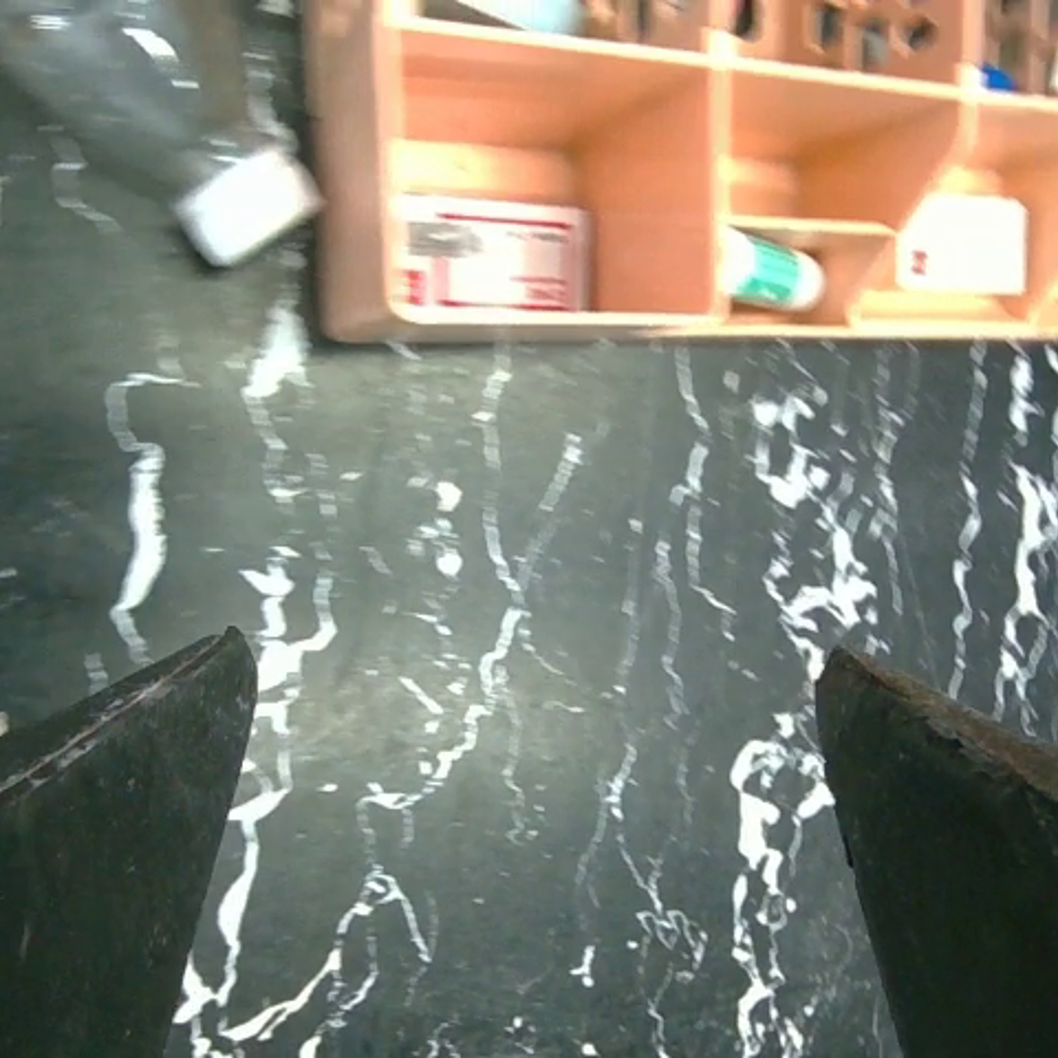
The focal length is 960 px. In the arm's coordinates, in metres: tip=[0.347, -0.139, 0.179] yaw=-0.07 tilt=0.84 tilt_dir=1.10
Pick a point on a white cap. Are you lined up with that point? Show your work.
White cap: pixel (258, 197)
Going straight down, the gripper lands at: (332, 541)
Gap right in the image ≈ -0.024 m
Gap up in the image ≈ 0.093 m
Image right, in the arm's axes = (cos(yaw), sin(yaw)) = (cos(-0.07), sin(-0.07)) = (0.998, -0.070)
Image up, in the arm's axes = (-sin(yaw), cos(yaw)) = (0.070, 0.998)
Move = gap right * image right + gap up * image up = -0.024 * (0.998, -0.070) + 0.093 * (0.070, 0.998) = (-0.017, 0.094) m
Target = tip + move = (0.347, -0.139) + (-0.017, 0.094) = (0.330, -0.045) m
Distance to move = sqrt((-0.017)^2 + 0.094^2) = 0.096 m
Lined up (within 0.02 m)? 0.096 >= 0.02, so no
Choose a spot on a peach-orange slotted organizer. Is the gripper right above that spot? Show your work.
Peach-orange slotted organizer: pixel (776, 120)
Going straight down, the gripper lands at: (332, 541)
Gap right in the image ≈ 0.120 m
Gap up in the image ≈ 0.124 m
Image right, in the arm's axes = (cos(yaw), sin(yaw)) = (cos(-0.07), sin(-0.07)) = (0.998, -0.070)
Image up, in the arm's axes = (-sin(yaw), cos(yaw)) = (0.070, 0.998)
Move = gap right * image right + gap up * image up = 0.120 * (0.998, -0.070) + 0.124 * (0.070, 0.998) = (0.128, 0.115) m
Target = tip + move = (0.347, -0.139) + (0.128, 0.115) = (0.475, -0.024) m
Distance to move = sqrt(0.128^2 + 0.115^2) = 0.172 m
Lined up (within 0.02 m)? 0.172 >= 0.02, so no
